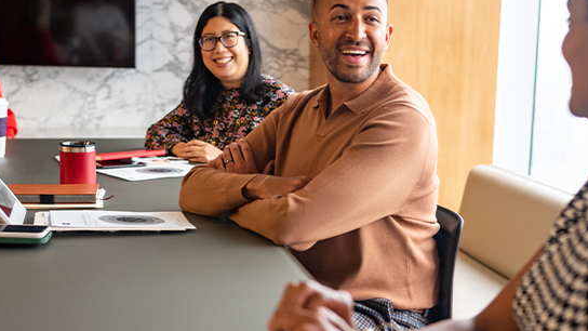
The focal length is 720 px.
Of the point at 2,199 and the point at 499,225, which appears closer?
the point at 2,199

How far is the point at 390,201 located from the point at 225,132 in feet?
4.53

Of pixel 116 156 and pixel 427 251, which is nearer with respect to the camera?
pixel 427 251

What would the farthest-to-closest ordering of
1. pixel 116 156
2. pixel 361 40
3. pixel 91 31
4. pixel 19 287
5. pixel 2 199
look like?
pixel 91 31 > pixel 116 156 > pixel 361 40 > pixel 2 199 > pixel 19 287

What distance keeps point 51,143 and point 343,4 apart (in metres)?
1.48

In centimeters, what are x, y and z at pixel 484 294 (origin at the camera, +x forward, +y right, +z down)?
(230, 62, 42)

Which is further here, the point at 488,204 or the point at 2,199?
the point at 488,204

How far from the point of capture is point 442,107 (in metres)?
4.08

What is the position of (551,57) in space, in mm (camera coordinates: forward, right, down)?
(3680, 1367, -569)

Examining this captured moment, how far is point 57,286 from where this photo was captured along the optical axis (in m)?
1.18

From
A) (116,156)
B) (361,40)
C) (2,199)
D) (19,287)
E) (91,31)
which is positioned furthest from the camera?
(91,31)

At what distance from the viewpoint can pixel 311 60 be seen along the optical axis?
15.8ft

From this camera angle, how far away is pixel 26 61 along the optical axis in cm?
454

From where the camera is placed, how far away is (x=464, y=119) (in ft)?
13.5

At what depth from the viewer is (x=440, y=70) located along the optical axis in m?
4.05

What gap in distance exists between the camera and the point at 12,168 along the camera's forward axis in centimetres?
226

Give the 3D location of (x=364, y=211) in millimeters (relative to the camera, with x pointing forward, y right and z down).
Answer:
(1538, 153, 99)

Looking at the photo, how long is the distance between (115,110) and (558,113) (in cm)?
279

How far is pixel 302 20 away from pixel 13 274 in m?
3.80

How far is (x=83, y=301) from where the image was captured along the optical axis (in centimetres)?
112

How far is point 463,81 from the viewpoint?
13.4 feet

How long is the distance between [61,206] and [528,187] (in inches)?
61.8

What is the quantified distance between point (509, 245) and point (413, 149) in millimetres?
1056
